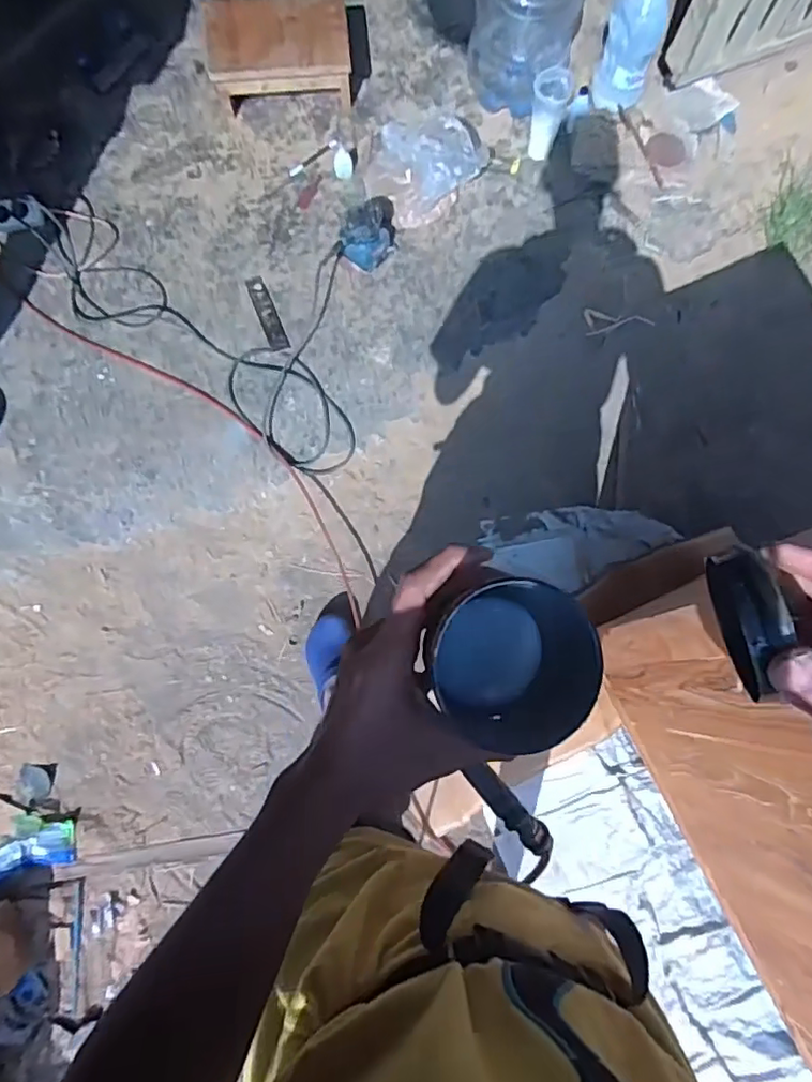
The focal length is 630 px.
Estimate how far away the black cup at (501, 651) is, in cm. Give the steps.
Edge pixels: (498, 572), (498, 757)
Real span ≈ 10.3 cm
Span in the image = 757 - 572 = 185 px
Depth = focal length × real span / span in the image = 630 × 10.3 / 185 = 35.1 cm
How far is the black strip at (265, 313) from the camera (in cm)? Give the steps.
Edge pixels: (252, 277), (282, 351)
Real span ≈ 18.0 cm
Span in the image = √((282 - 252)² + (351 - 277)²) = 80 px
Depth = focal length × real span / span in the image = 630 × 18.0 / 80 = 141.8 cm
